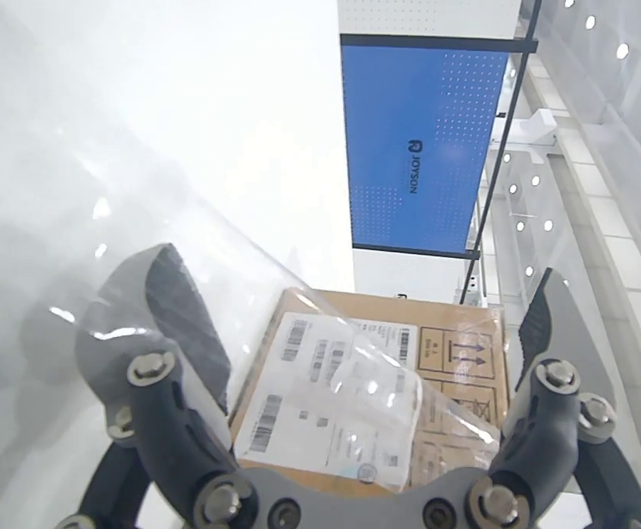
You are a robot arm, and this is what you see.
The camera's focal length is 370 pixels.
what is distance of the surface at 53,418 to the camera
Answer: Approximately 4.7 inches.
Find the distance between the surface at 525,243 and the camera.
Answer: Somewhere near 272.0 inches.
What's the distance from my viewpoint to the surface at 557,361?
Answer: That's 3.2 inches.
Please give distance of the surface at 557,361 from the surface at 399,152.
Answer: My estimate is 92.9 inches.
